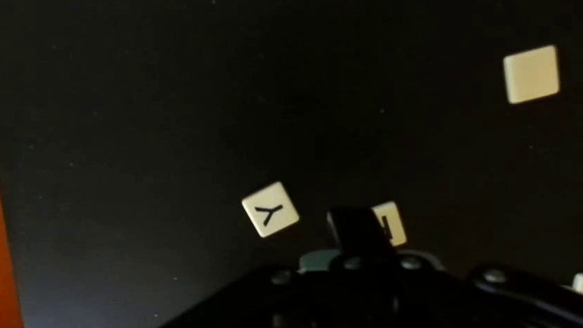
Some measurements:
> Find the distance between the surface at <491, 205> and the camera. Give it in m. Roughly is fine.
0.23 meters.
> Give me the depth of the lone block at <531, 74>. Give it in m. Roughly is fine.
0.21 meters.
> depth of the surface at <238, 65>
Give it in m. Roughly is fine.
0.21 meters.
